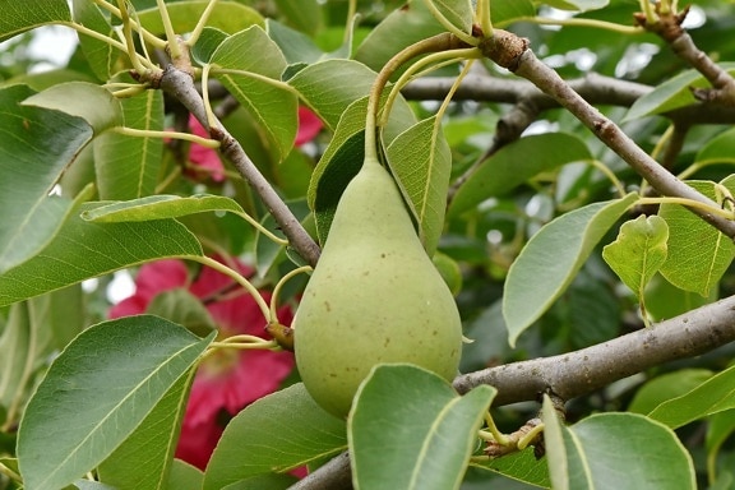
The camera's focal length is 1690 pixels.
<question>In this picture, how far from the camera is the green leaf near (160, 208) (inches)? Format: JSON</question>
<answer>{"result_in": 24.3}</answer>
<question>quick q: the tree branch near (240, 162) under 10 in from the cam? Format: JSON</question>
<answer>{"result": false}</answer>
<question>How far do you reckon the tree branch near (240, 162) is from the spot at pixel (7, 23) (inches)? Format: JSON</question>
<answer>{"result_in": 4.3}</answer>
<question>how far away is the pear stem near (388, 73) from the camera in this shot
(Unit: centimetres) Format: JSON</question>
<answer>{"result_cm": 62.3}</answer>
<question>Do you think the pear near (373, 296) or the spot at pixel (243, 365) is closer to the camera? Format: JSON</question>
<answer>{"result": "pear near (373, 296)"}</answer>
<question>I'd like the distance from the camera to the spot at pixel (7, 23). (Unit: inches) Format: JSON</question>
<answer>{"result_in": 26.7}</answer>
